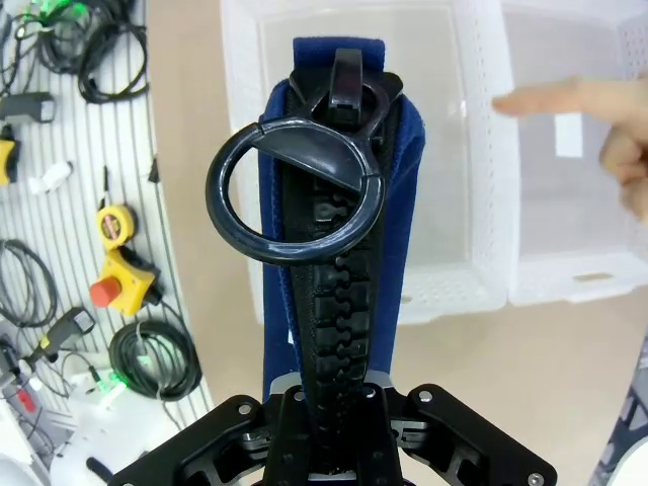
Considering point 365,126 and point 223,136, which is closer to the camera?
point 365,126

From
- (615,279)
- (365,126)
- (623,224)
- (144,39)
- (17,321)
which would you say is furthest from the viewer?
(17,321)

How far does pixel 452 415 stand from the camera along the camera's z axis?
0.092 metres

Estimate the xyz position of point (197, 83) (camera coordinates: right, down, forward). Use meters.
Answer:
(-0.126, -0.166, 0.328)

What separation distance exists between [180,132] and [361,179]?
32.4 centimetres

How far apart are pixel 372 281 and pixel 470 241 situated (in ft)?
0.963

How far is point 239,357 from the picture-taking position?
40.6 centimetres

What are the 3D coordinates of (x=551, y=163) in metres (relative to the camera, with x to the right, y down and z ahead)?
(0.231, -0.088, 0.319)

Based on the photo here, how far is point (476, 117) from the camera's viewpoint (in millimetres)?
298

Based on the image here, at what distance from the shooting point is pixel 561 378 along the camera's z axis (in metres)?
0.386

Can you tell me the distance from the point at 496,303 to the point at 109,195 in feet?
1.795

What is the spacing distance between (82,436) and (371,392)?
0.572m

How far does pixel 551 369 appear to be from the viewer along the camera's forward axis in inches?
15.09

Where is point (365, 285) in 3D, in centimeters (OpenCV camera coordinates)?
(0.9, 0.8, 8.2)

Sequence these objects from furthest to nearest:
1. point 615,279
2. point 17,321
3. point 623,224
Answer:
point 17,321
point 623,224
point 615,279

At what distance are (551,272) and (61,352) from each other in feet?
2.648

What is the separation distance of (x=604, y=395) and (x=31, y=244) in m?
0.996

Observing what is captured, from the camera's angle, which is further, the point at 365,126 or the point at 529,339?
the point at 529,339

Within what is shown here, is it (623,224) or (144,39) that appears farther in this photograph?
(144,39)

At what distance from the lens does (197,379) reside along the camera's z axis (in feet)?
1.846

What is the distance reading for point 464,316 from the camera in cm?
37.3

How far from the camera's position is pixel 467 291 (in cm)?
30.8

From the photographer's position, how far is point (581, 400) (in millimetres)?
395
